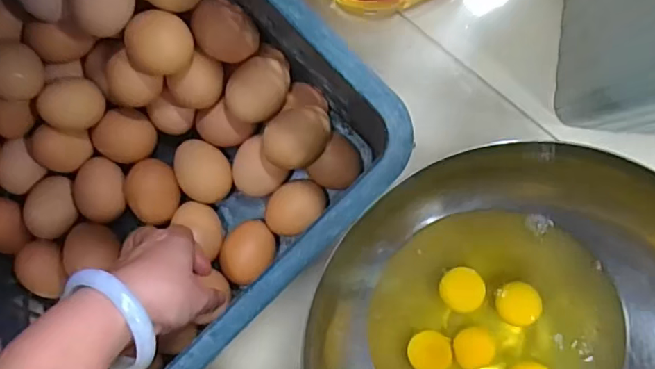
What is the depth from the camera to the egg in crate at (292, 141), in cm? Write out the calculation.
Edge pixels: (262, 136), (330, 136)
Actual span across the line of sight ~ 5.2 cm
Span in pixels = 330 - 262 = 68 px
Focal length ~ 560 px
Depth = focal length * actual span / span in pixels = 560 * 5.2 / 68 = 42.8 cm
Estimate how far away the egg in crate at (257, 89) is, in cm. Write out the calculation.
Edge pixels: (257, 55), (257, 123)
Actual span across the line of sight ~ 5.1 cm
Span in pixels = 123 - 55 = 68 px
Depth = focal length * actual span / span in pixels = 560 * 5.1 / 68 = 42.0 cm
